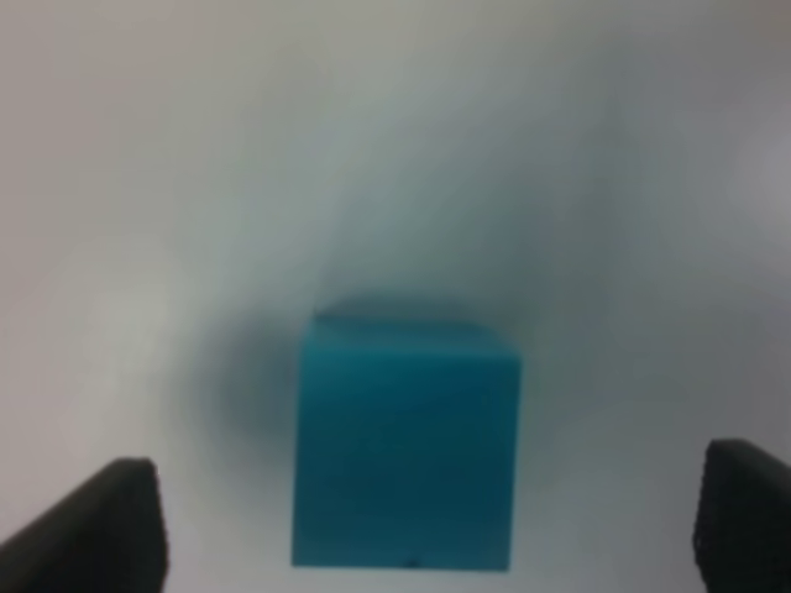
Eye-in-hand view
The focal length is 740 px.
Prompt: Not the length, the width: how wide is the teal cube at pixel (406,444) in centimetres? Roughly is fine. Write numbers in words.
Response: Four centimetres

Prompt: I'd like the distance from the camera to the teal cube at pixel (406,444). Answer in centimetres. Roughly is fine. Write numbers in words.
Response: Twelve centimetres

